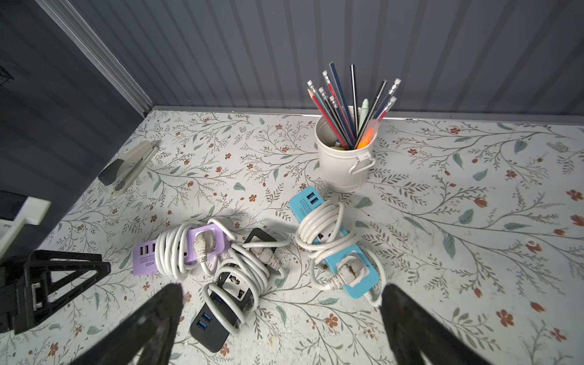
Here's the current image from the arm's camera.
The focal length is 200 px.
Would the gripper still be short of the blue power strip at (303, 204) after advancing 20 inches in the direction it points? True or false?
=> false
how far left-right is the purple power strip at (144, 264) relative to the hand
=> I'd say 9.2 inches to the left.
Still short of the purple power strip at (144, 264) after the jaws advance 5 inches straight ahead? True or false?
=> true
The blue power strip at (303, 204) sideways from the fingers: how far?
=> Just about 1.1 inches to the right.
